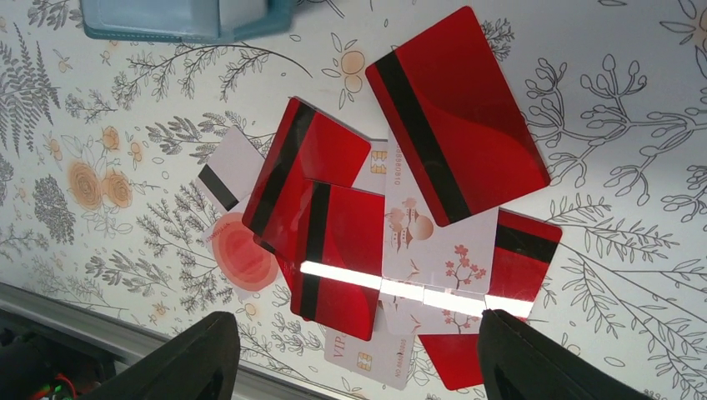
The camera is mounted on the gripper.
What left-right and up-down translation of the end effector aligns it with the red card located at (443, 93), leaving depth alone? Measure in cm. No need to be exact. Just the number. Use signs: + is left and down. -4, -5
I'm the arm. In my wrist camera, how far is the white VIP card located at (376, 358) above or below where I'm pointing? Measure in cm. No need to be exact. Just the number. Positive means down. 10
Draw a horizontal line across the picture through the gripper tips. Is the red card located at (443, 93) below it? No
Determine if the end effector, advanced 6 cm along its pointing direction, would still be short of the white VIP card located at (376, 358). Yes
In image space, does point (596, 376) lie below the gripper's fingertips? Yes
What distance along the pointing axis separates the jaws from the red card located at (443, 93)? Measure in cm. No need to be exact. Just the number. 10
